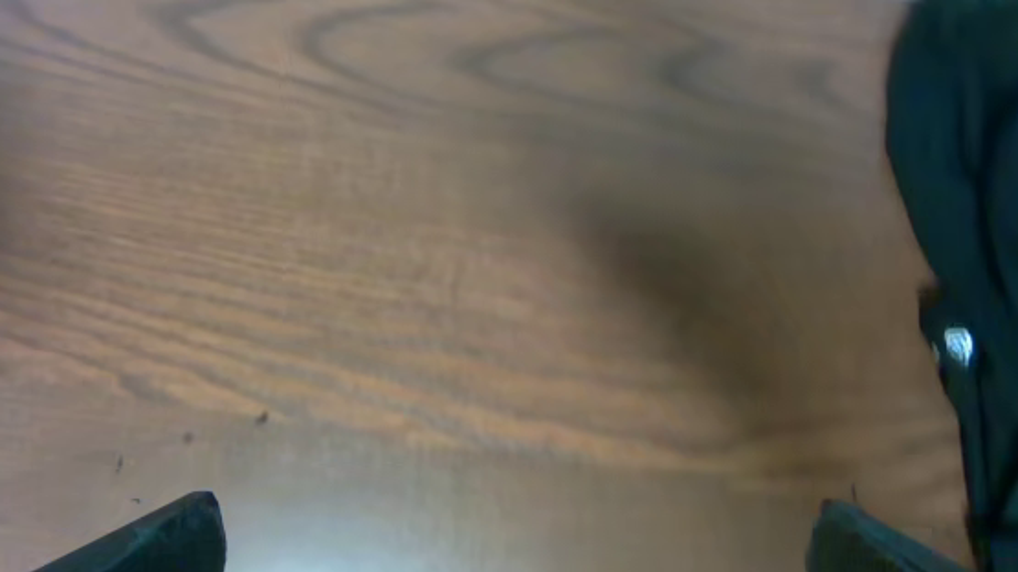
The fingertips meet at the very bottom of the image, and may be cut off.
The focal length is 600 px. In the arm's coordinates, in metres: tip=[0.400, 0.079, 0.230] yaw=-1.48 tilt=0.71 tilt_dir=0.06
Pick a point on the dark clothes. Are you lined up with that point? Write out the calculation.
Dark clothes: pixel (1017, 241)
Where the gripper would land if it went straight down: (506, 514)
Gap right in the picture ≈ 0.275 m
Gap up in the picture ≈ 0.144 m
Picture right, in the arm's axes = (cos(yaw), sin(yaw)) = (cos(-1.48), sin(-1.48)) = (0.091, -0.996)
Picture up, in the arm's axes = (-sin(yaw), cos(yaw)) = (0.996, 0.091)
Move = gap right * picture right + gap up * picture up = 0.275 * (0.091, -0.996) + 0.144 * (0.996, 0.091) = (0.168, -0.261) m
Goal = tip + move = (0.400, 0.079) + (0.168, -0.261) = (0.568, -0.182) m
Length of the move = sqrt(0.168^2 + (-0.261)^2) = 0.310 m
Lined up (within 0.02 m)? 0.310 >= 0.02, so no
